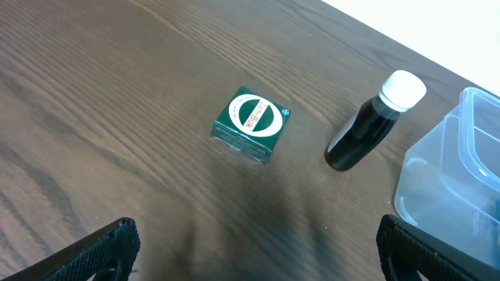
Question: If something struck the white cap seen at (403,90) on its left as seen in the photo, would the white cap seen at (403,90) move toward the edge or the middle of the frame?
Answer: The edge.

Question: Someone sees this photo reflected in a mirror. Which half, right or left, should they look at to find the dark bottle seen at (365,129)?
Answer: Left.

